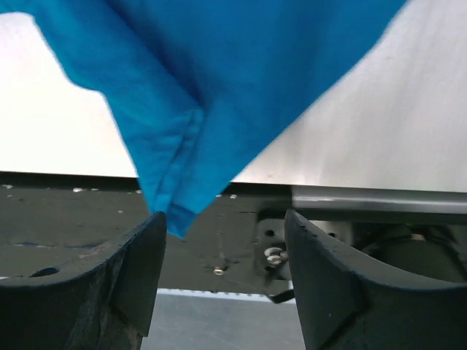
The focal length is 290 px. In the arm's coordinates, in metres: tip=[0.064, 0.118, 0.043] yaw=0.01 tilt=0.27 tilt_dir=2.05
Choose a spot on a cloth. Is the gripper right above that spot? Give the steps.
Cloth: pixel (203, 79)
Where the gripper would land: (233, 177)
Offset right in the image ≈ -0.016 m
Offset up in the image ≈ 0.059 m
Image right, in the arm's axes = (cos(yaw), sin(yaw)) = (cos(0.01), sin(0.01)) = (1.000, 0.010)
Image up, in the arm's axes = (-sin(yaw), cos(yaw)) = (-0.010, 1.000)
Move = offset right · image right + offset up · image up = -0.016 · (1.000, 0.010) + 0.059 · (-0.010, 1.000) = (-0.017, 0.059) m
Target = tip + move = (0.064, 0.118) + (-0.017, 0.059) = (0.047, 0.177) m
Distance to move = √((-0.017)² + 0.059²) = 0.061 m
Lined up (within 0.02 m)? 0.061 ≥ 0.02, so no
